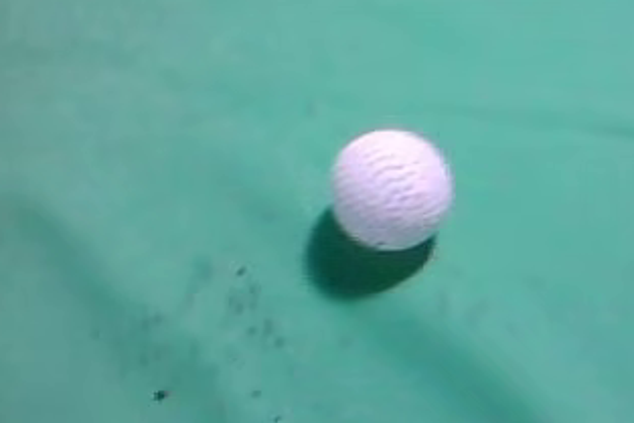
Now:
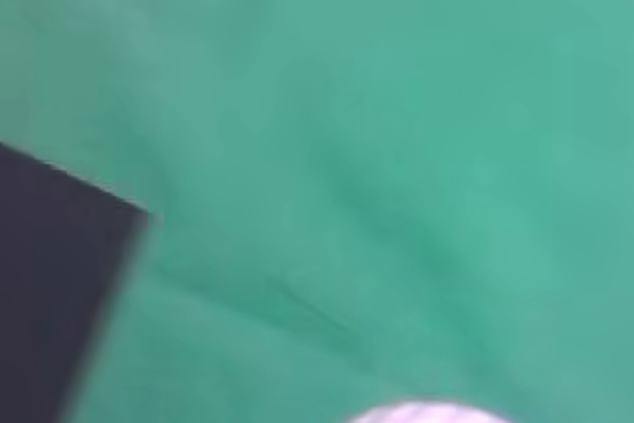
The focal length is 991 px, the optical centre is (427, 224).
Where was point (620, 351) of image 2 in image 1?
[307, 43]
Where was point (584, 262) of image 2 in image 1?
[280, 4]
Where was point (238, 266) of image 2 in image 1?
[66, 48]
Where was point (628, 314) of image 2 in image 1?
[310, 24]
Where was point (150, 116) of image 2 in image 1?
out of view
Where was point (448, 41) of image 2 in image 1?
out of view
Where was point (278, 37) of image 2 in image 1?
out of view
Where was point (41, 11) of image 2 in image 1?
out of view
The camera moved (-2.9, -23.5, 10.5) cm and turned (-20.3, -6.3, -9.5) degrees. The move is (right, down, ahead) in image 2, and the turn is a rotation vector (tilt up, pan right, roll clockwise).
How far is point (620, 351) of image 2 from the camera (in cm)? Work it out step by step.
In image 1: (307, 43)
Lens distortion: small
Without the rotation = (307, 43) rotated by (20.3, 6.3, 9.5) degrees = (476, -371)
Parallax in y = -371 - 351 = -722 px
Pixels from centre = -371 - 224 = -595 px
Depth = (focal length × move down - pixels from centre × move ahead) / parallax = (991 × (-23.5) - (-595) × 10.5) / (-722) = (-23288.5 - (-6247.5)) / (-722) = -17041 / (-722) = 23.6 cm
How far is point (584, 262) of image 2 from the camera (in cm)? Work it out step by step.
In image 1: (280, 4)
Lens distortion: small
Without the rotation = (280, 4) rotated by (20.3, 6.3, 9.5) degrees = (452, -426)
Parallax in y = -426 - 262 = -688 px
Pixels from centre = -426 - 224 = -650 px
Depth = (focal length × move down - pixels from centre × move ahead) / parallax = (991 × (-23.5) - (-650) × 10.5) / (-688) = (-23288.5 - (-6825)) / (-688) = -16463.5 / (-688) = 23.9 cm
